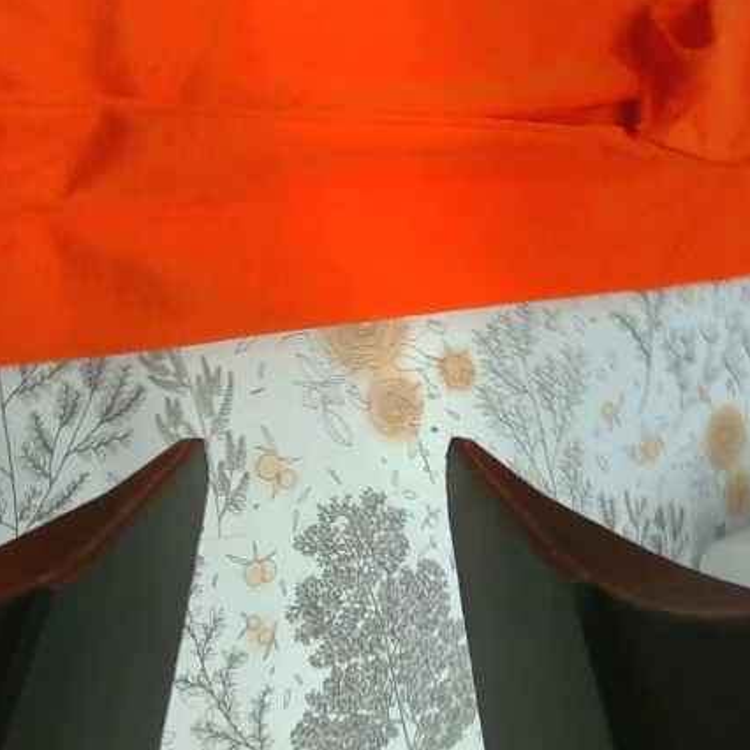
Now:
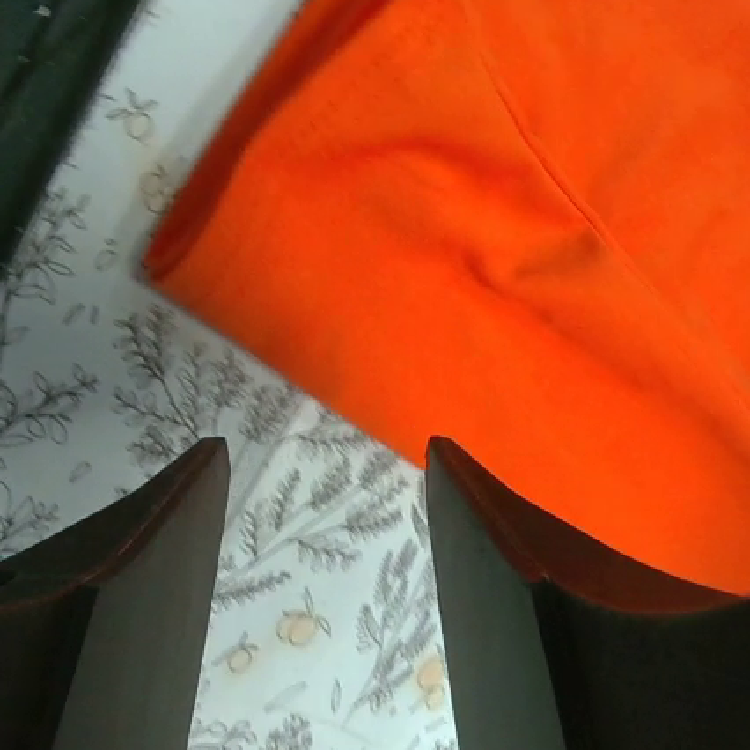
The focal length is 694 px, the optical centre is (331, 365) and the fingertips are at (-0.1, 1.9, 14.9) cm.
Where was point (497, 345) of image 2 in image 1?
[106, 238]
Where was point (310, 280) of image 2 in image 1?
out of view
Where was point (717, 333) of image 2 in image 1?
[318, 81]
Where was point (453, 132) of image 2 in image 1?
out of view
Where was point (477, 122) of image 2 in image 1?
out of view
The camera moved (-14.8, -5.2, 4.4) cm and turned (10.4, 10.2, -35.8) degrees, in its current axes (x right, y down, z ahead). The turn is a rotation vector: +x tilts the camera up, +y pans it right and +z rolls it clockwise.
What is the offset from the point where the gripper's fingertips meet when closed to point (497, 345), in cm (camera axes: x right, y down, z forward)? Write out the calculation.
Same point in image 1: (106, 238)
Lens distortion: small
With the camera's turn undone = (106, 238) rotated by (-10.4, -10.2, 35.8) degrees = (64, 205)
Disparity in x = 64 - 497 = -433 px
Pixels from centre = 64 - 331 = -267 px
Depth = (focal length × move right - pixels from centre × move ahead) / disparity = (694 × (-14.8) - (-267) × 4.4) / (-433) = (-10271.2 - (-1174.8)) / (-433) = -9096.4 / (-433) = 21.0 cm
Right of the camera = (x - centre x) × depth / focal length = (497 - 331) × 21.0 / 694 = 5.0 cm
Down from the camera = (y - centre y) × depth / focal length = (345 - 365) × 21.0 / 694 = -0.6 cm
From the fingertips = (right, down, depth) - fingertips = (5.0, -0.6, 21.0) - (-0.1, 1.9, 14.9) = (5.1, -2.5, 6.1) cm
Between the fingers? no
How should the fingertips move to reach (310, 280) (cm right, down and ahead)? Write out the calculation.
Same point in image 1: out of view, so can't triangulate
Depth ≈ 17.0 cm
Right of the camera = (x - centre x) × depth / focal length = (310 - 331) × 17.0 / 694 = -0.5 cm
Down from the camera = (y - centre y) × depth / focal length = (280 - 365) × 17.0 / 694 = -2.1 cm
From the fingertips = (right, down, depth) - fingertips = (-0.5, -2.1, 17.0) - (-0.1, 1.9, 14.9) = (-0.4, -4.0, 2.1) cm
Between the fingers? no
